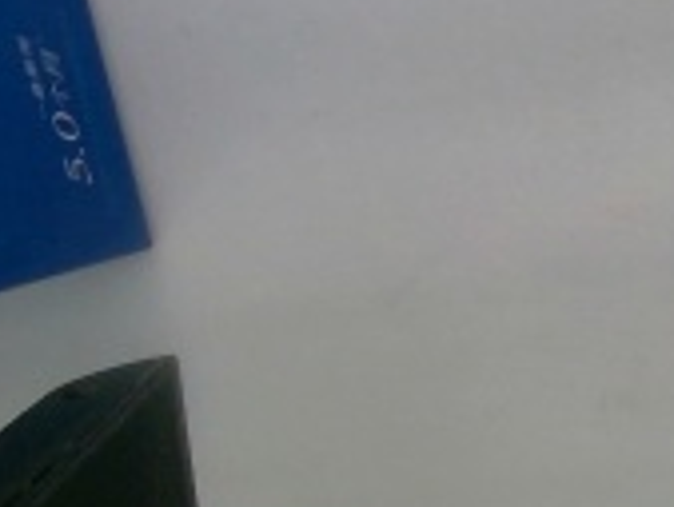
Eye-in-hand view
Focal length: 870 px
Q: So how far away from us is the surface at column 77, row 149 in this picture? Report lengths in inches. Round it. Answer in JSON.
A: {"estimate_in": 9}
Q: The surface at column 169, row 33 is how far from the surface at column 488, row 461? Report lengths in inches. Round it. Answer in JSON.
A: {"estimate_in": 6}
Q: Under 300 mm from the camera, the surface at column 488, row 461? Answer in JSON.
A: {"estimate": true}
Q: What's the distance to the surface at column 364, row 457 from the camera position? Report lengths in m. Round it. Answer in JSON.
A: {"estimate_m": 0.25}
